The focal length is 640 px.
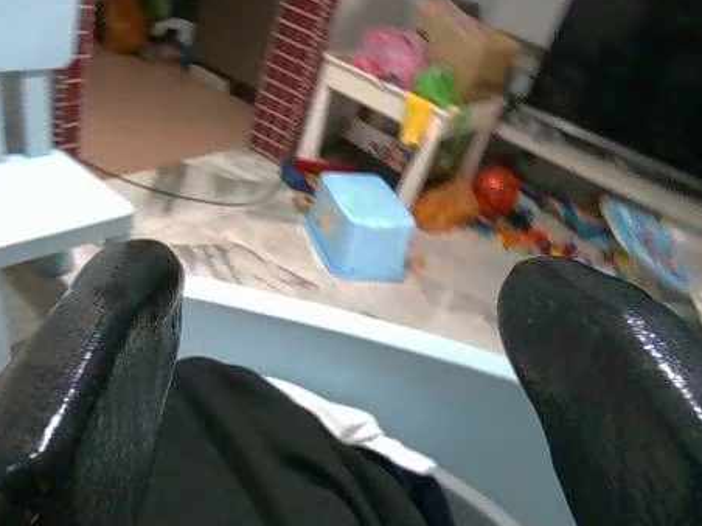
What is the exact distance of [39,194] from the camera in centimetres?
102.7

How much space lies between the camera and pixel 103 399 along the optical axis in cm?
6.2

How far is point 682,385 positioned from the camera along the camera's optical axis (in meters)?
0.066

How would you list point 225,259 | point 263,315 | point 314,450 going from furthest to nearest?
point 225,259
point 263,315
point 314,450

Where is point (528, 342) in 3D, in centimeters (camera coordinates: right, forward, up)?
(2.6, 9.5, -1.2)

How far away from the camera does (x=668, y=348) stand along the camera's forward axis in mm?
71

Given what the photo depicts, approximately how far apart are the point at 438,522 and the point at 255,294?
18.8 cm

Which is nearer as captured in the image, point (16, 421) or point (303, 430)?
point (16, 421)

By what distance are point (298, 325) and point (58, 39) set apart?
0.922 m

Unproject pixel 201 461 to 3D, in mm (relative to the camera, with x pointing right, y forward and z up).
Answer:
(-66, 273, -87)

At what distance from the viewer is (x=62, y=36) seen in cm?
107.8

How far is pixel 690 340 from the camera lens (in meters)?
0.072

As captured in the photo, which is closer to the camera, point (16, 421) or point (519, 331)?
point (16, 421)

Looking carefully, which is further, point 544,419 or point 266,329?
point 266,329

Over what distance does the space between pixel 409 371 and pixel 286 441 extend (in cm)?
14.7

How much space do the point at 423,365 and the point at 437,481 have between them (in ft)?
0.240

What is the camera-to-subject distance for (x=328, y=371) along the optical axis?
427mm

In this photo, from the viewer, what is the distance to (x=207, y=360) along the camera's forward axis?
33.1 centimetres

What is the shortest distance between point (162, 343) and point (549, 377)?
54 millimetres

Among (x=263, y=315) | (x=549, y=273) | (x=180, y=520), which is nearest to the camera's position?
(x=549, y=273)

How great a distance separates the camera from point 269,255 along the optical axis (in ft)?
5.099

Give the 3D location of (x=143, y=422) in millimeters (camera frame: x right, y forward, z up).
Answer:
(-26, 79, -20)

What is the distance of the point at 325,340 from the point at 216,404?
0.431ft
